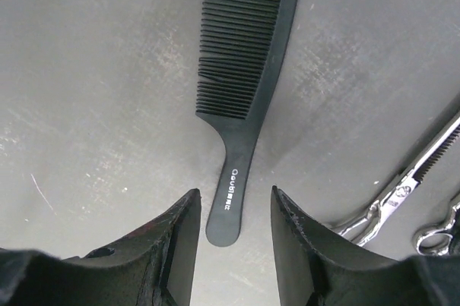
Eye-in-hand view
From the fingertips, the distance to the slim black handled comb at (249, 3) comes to 8.6 cm.
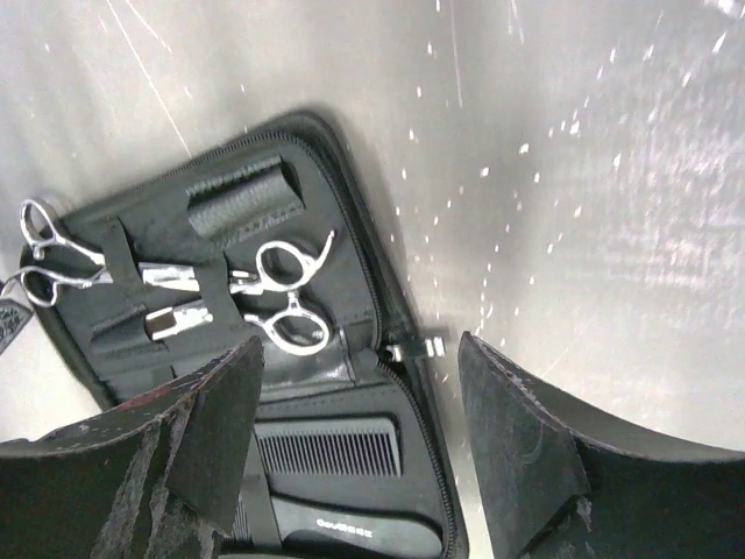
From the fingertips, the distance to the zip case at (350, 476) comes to 11.5 cm.
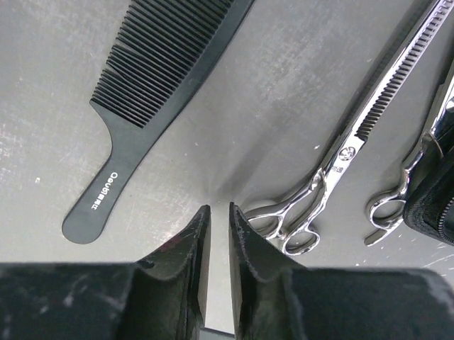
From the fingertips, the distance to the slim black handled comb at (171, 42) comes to 8.4 cm.
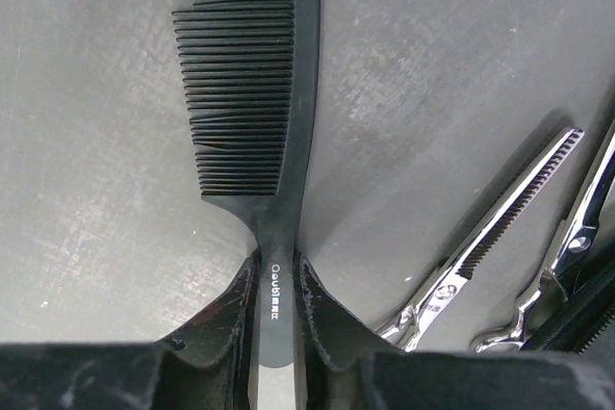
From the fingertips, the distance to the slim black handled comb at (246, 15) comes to 8.4 cm.
